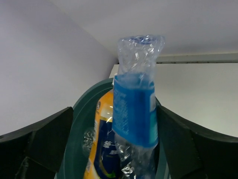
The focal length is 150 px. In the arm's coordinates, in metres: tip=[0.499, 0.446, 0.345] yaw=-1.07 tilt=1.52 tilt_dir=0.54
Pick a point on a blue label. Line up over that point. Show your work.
Blue label: at (135, 112)
Where the gripper would land: (117, 111)
Gap right in the picture: about 0.022 m
Gap up in the picture: about -0.008 m
Picture right, in the arm's axes = (cos(yaw), sin(yaw)) = (cos(-1.07), sin(-1.07)) = (0.480, -0.877)
Picture up, in the arm's axes = (-sin(yaw), cos(yaw)) = (0.877, 0.480)
Move = gap right * picture right + gap up * picture up = 0.022 * (0.480, -0.877) + (-0.008) * (0.877, 0.480) = (0.004, -0.023) m
New position = tip + move = (0.499, 0.446) + (0.004, -0.023) = (0.503, 0.423) m
Distance to move = sqrt(0.004^2 + (-0.023)^2) = 0.023 m
Lined up already (within 0.02 m)? 0.023 >= 0.02, so no
